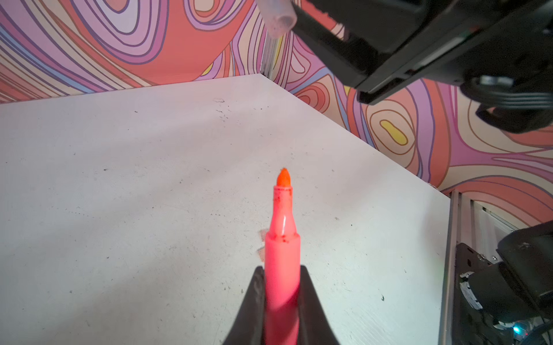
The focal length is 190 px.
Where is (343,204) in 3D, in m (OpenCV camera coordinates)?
(0.125, 0.062, 0.367)

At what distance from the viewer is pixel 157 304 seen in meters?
0.200

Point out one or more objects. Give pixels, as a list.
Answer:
- pink pen (282, 248)

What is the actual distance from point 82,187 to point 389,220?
1.627 ft

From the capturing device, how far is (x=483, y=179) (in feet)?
1.551

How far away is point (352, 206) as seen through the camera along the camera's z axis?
0.368 meters

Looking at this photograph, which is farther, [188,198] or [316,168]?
[316,168]

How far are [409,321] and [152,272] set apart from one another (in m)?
0.323

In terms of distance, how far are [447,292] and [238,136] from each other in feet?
1.467

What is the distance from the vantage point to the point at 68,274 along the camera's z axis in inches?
7.80

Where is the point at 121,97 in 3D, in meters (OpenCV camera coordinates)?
(-0.339, -0.146, 0.419)

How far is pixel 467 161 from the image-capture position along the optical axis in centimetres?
48.0

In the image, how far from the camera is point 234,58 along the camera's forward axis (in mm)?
656

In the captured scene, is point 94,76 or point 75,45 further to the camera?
point 94,76

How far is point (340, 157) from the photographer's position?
0.476 m

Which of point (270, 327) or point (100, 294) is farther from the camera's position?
point (100, 294)

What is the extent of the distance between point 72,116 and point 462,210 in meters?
0.833

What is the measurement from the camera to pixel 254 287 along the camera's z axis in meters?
0.070
